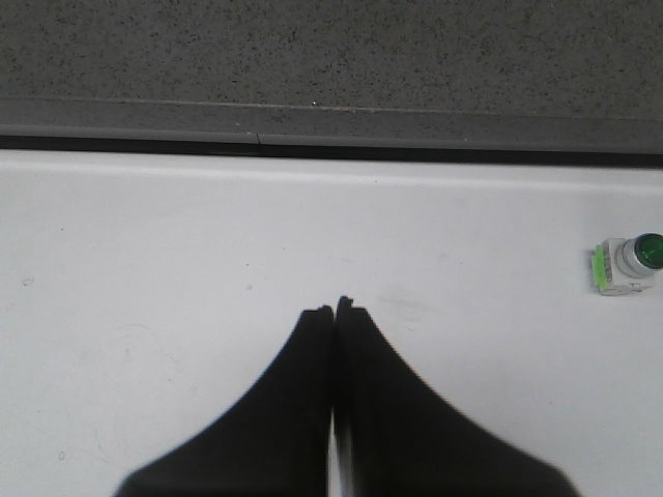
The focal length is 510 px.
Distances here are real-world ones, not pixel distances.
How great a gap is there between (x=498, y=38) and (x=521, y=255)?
0.175m

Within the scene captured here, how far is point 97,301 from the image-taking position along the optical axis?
1.368ft

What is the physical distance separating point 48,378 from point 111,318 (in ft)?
0.206

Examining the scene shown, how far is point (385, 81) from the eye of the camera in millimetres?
372

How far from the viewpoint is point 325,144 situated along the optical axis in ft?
1.452

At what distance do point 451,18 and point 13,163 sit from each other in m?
0.393

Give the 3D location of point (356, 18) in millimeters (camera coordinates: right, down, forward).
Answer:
(19, -158, 389)

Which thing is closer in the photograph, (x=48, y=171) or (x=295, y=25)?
(x=295, y=25)

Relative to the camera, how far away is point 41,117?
0.391 metres

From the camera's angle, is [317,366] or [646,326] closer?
[317,366]

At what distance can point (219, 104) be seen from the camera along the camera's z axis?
1.199ft

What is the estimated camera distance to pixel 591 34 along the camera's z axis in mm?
383

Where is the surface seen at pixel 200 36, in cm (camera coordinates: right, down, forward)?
(-9.9, -14.2, 38.3)

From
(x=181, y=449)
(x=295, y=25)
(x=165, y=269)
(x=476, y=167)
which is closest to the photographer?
(x=181, y=449)

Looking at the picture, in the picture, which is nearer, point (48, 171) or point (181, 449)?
point (181, 449)

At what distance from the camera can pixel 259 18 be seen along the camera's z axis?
38.9 centimetres

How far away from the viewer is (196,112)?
37.3 cm

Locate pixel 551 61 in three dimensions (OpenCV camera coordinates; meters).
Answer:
(0.161, -0.120, 0.376)

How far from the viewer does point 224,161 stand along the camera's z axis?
45.8cm

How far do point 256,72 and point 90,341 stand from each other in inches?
9.75

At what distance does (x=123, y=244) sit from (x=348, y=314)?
36.1cm

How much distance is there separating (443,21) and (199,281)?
0.282 meters

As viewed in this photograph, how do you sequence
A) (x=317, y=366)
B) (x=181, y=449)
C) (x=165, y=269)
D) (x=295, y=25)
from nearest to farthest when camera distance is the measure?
(x=181, y=449) → (x=317, y=366) → (x=295, y=25) → (x=165, y=269)
